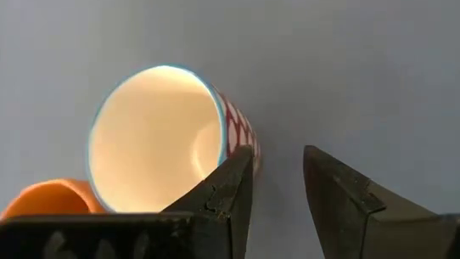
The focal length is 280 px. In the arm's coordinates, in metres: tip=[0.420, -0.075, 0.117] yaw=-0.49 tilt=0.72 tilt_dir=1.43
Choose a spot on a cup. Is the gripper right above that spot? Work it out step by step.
Cup: pixel (61, 195)
Going straight down, the gripper lands at: (311, 178)
Gap right in the image ≈ -0.158 m
Gap up in the image ≈ -0.013 m
Image right, in the arm's axes = (cos(yaw), sin(yaw)) = (cos(-0.49), sin(-0.49)) = (0.882, -0.471)
Image up, in the arm's axes = (-sin(yaw), cos(yaw)) = (0.471, 0.882)
Move = gap right × image right + gap up × image up = -0.158 × (0.882, -0.471) + (-0.013) × (0.471, 0.882) = (-0.145, 0.063) m
New position = tip + move = (0.420, -0.075) + (-0.145, 0.063) = (0.275, -0.012) m
Distance to move = √((-0.145)² + 0.063²) = 0.158 m
Lined up (within 0.02 m)? 0.158 ≥ 0.02, so no
